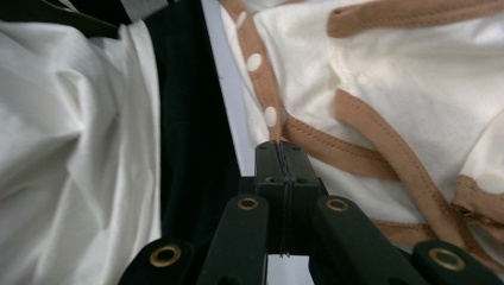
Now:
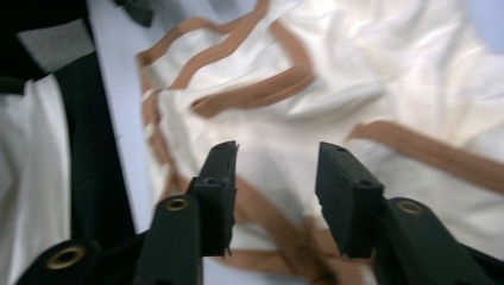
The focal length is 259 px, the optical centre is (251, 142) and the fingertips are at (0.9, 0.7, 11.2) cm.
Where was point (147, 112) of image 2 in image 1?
[249, 39]
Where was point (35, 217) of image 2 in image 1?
[132, 149]
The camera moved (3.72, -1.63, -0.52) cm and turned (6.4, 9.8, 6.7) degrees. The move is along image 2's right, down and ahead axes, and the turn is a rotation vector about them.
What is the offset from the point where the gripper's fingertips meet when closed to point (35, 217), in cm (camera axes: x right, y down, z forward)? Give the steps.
Match in image 1: (132, 149)
Lens distortion: small
With the camera's turn undone = (132, 149) rotated by (-6.4, -9.8, -6.7) degrees = (75, 199)
Parallax in x = 75 - 35 = 40 px
Pixels from centre = 75 - 251 = -176 px
Depth = (focal length × move right - pixels from centre × move ahead) / parallax = (259 × 3.72 - (-176) × (-0.52)) / 40 = (963.48 - 91.52) / 40 = 871.96 / 40 = 21.8 cm
Right of the camera ≈ -18.4 cm
Down from the camera ≈ 6.4 cm
Offset = (right, down, depth) - fingertips = (-18.4, 6.4, 21.8) - (0.9, 0.7, 11.2) = (-19.3, 5.7, 10.6) cm
Between the fingers? no
